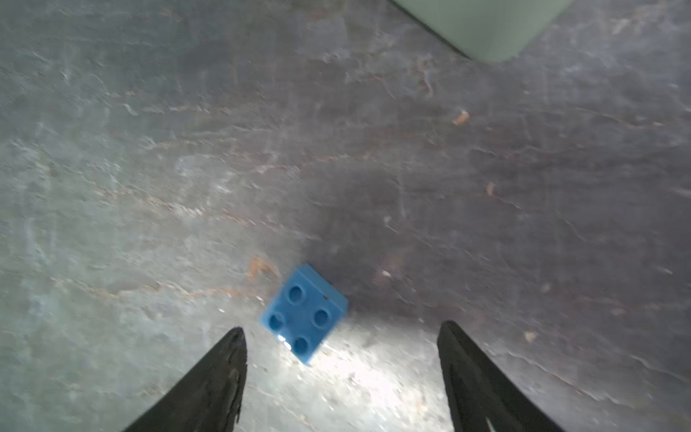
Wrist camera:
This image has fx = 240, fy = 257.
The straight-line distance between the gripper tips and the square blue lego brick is 31 millimeters.
